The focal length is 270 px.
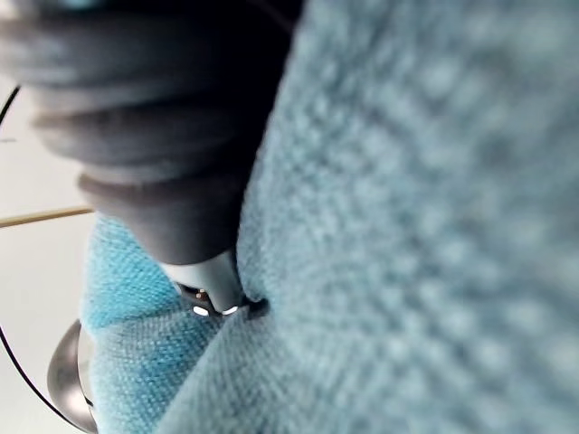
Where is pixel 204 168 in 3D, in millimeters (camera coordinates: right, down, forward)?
(-19, -15, 69)

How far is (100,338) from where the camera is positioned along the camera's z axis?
0.102 metres

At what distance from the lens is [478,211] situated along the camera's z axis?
31 mm

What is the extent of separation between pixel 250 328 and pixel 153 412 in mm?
50

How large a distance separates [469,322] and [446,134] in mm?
22

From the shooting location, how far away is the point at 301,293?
0.055m

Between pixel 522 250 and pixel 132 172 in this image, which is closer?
pixel 522 250

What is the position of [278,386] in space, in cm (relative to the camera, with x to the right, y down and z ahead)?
(-0.1, 3.2, 5.5)

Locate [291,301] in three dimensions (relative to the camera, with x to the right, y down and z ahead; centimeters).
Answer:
(0.2, 1.6, 5.8)

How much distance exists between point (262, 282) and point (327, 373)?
0.089 ft

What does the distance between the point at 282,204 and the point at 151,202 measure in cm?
3.6

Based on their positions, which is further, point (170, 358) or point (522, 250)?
point (170, 358)

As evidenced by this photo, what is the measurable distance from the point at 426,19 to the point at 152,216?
6.8 cm

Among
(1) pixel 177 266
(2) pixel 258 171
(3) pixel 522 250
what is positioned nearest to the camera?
(3) pixel 522 250

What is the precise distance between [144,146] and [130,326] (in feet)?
0.230

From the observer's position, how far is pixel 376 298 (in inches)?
1.60

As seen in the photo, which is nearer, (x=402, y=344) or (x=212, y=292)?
(x=402, y=344)

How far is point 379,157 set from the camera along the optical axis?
0.126 feet

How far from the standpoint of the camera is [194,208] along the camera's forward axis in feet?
0.232

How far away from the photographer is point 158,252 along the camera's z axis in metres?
0.081

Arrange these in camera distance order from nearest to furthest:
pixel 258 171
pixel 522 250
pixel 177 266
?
pixel 522 250, pixel 258 171, pixel 177 266

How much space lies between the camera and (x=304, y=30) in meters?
0.042

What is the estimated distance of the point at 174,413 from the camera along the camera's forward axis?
0.066 meters
